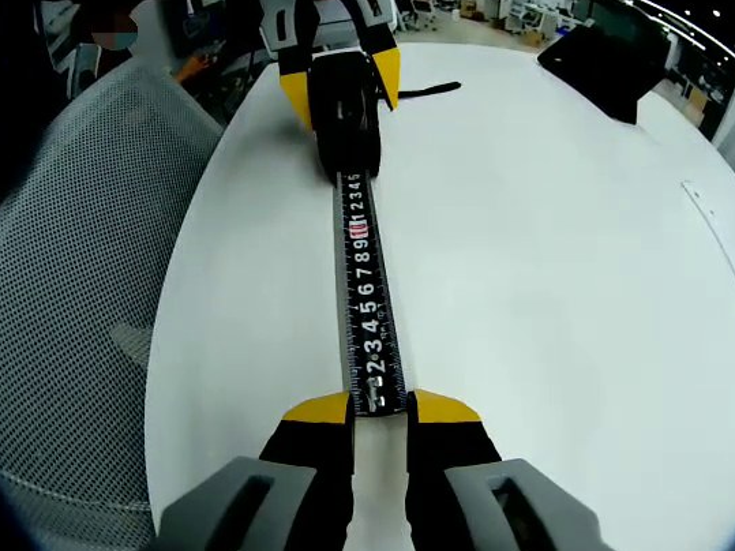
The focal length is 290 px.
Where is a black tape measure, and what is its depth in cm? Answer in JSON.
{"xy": [377, 388], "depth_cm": 11.6}
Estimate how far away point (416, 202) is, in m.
0.198
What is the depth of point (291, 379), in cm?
13.3
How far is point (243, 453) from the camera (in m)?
0.109
